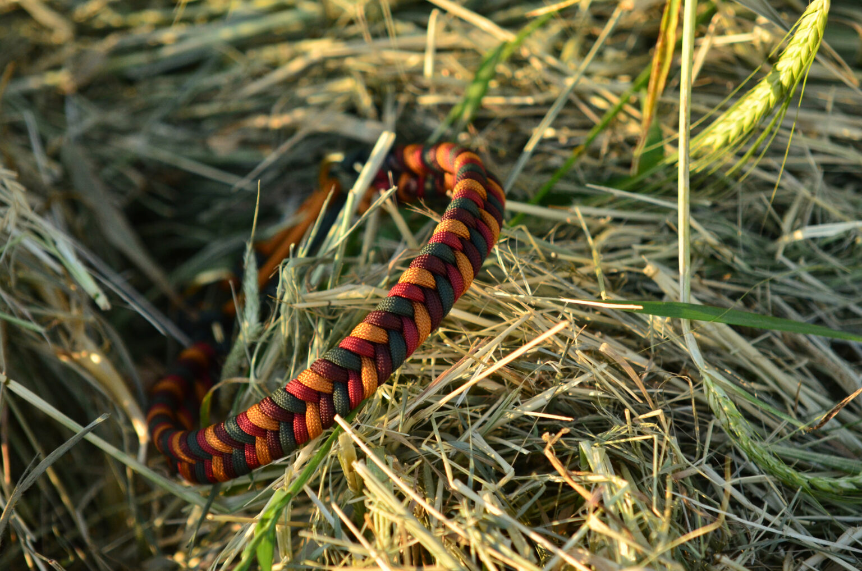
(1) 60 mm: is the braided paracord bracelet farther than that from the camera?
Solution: yep
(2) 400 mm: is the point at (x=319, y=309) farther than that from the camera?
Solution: nope
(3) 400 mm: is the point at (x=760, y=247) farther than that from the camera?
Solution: nope
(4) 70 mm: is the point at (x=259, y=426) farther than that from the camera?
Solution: yep
